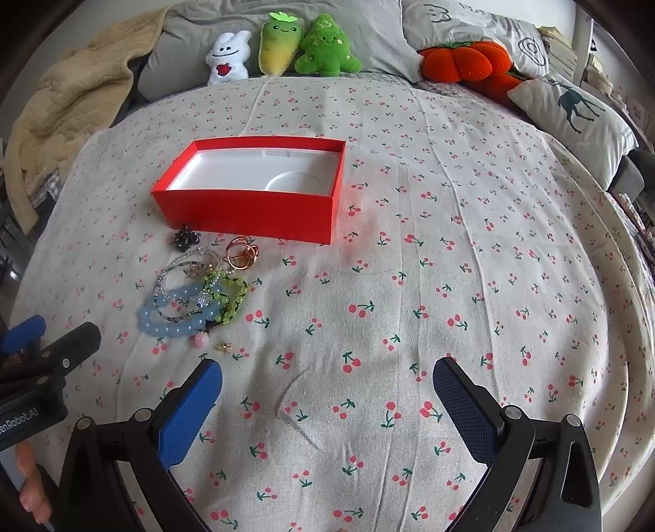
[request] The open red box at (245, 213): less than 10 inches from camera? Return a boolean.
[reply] true
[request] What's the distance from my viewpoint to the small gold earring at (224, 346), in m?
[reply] 0.172 meters
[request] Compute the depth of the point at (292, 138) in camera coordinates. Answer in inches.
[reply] 8.6 inches
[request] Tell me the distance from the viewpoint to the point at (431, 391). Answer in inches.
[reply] 6.0 inches
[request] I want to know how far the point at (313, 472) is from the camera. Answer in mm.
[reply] 121 millimeters
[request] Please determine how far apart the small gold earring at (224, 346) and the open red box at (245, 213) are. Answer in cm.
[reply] 11.0 centimeters
